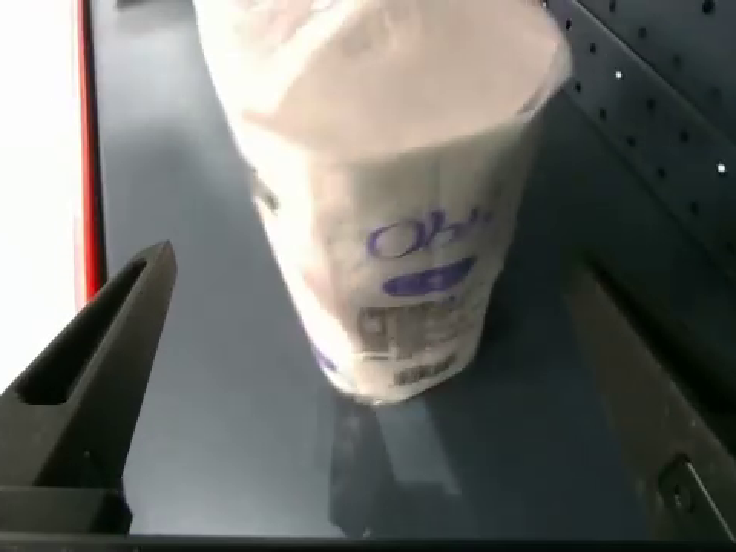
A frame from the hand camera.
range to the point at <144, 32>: 38.1 centimeters
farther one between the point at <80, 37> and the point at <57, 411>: The point at <80, 37>
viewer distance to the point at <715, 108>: 23.3 centimeters
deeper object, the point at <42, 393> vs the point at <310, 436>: The point at <310, 436>
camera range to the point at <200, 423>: 22.1 centimeters
